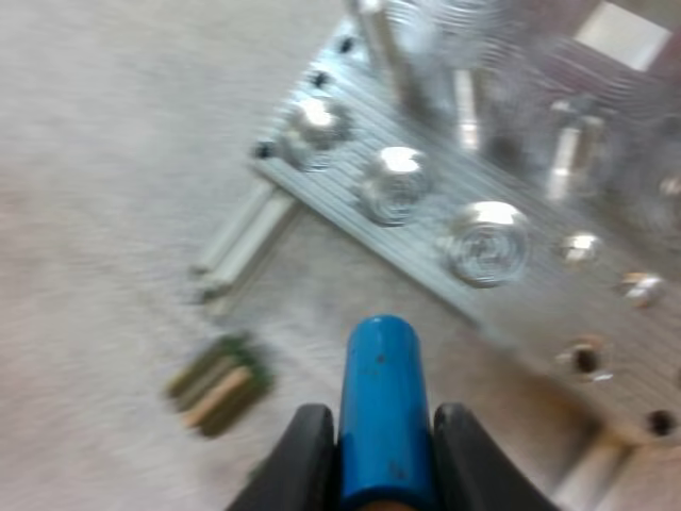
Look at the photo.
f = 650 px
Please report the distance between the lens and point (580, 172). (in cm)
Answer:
I'd estimate 29.0 centimetres.
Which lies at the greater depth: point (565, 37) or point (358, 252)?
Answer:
My answer is point (358, 252).
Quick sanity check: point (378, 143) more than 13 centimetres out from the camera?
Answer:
Yes.
